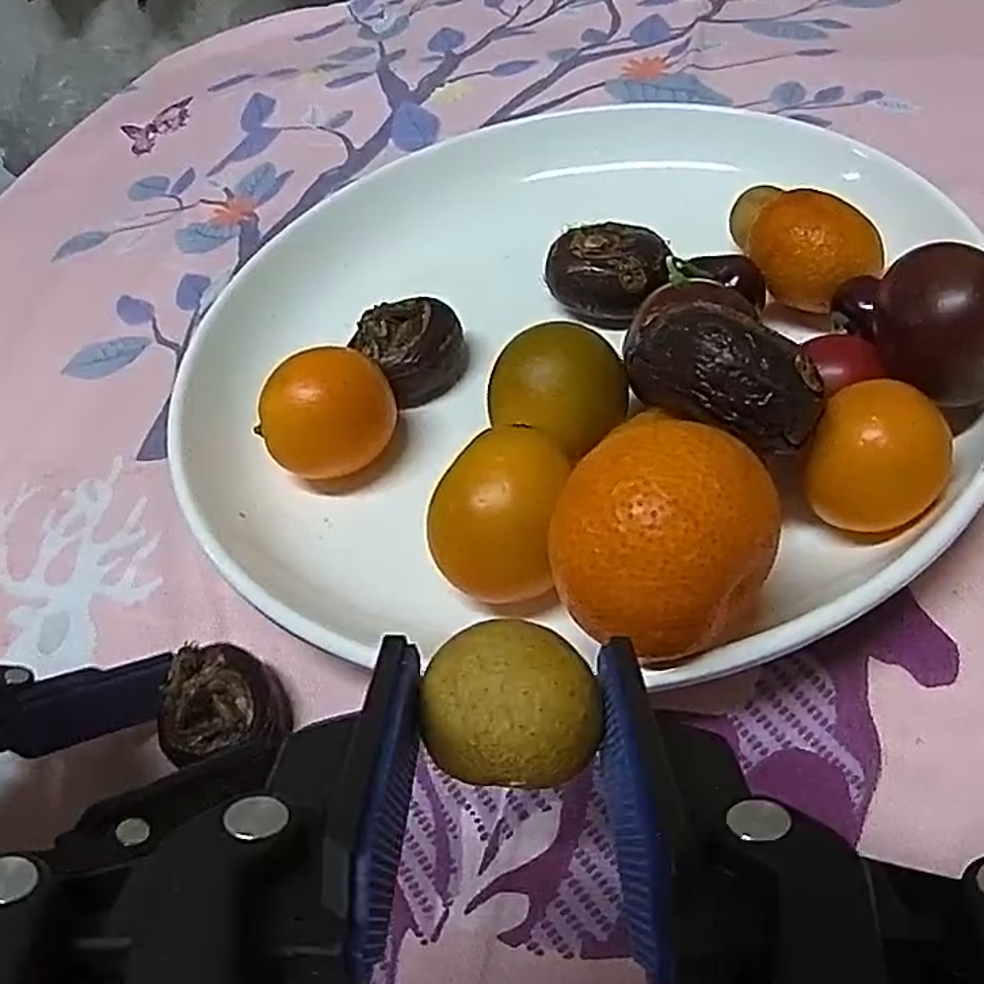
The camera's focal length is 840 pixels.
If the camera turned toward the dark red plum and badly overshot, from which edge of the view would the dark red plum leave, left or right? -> Left
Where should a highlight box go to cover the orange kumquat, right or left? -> Left
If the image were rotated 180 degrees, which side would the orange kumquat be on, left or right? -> Right
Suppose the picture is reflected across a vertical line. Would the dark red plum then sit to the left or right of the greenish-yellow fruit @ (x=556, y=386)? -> Left
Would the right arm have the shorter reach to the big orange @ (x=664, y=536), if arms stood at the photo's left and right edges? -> Yes
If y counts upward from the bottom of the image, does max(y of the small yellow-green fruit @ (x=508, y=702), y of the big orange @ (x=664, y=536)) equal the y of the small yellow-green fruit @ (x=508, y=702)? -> No
